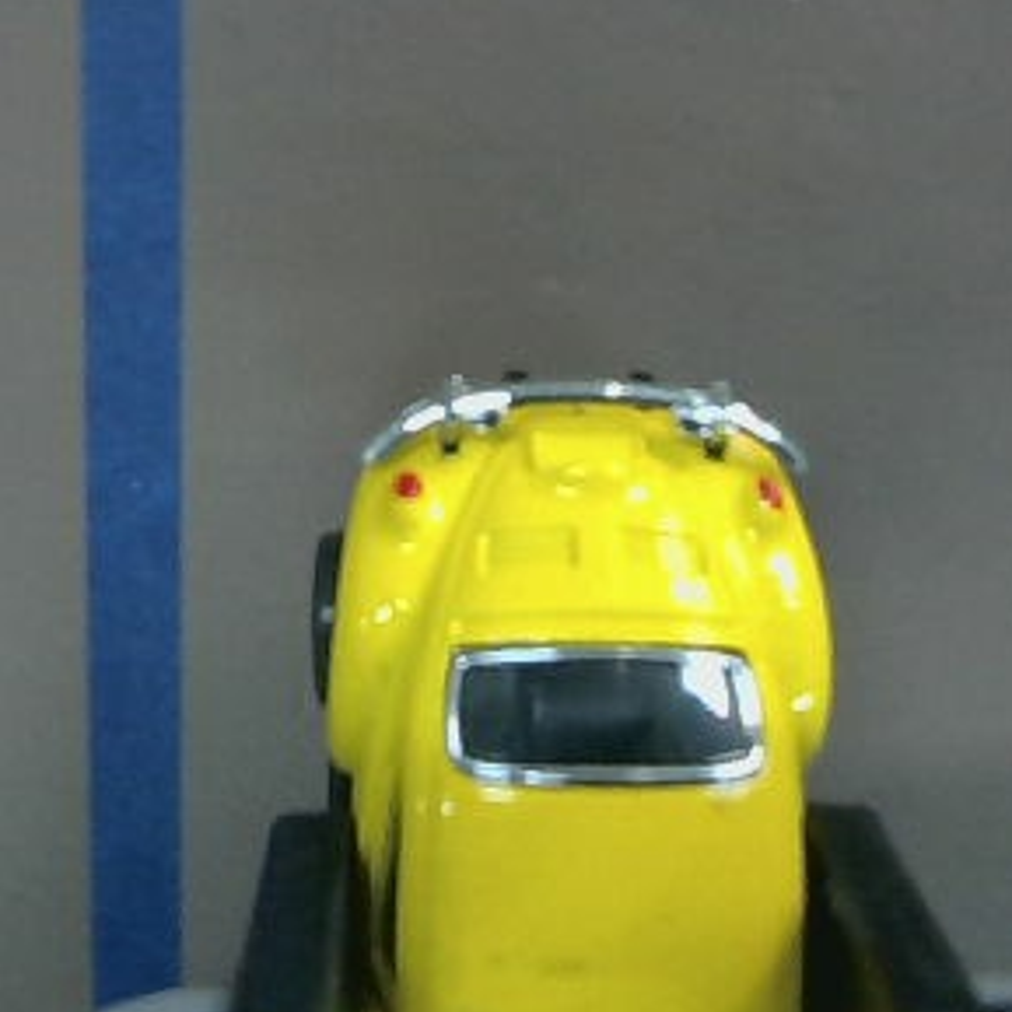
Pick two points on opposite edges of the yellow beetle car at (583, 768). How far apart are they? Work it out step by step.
Actual size ≈ 4.0 cm
Edges: (337, 768), (803, 768)
Apparent size = 803 - 337 = 466 px
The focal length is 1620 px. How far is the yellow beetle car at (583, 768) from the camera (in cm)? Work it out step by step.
Distance = focal length * actual size / apparent size = 1620 * 4.0 / 466 = 13.9 cm
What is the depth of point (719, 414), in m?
0.15
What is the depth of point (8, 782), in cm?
17.9
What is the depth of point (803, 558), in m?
0.15
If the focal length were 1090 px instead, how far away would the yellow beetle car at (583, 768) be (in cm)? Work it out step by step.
Distance = focal length * actual size / apparent size = 1090 * 4.0 / 466 = 9.4 cm
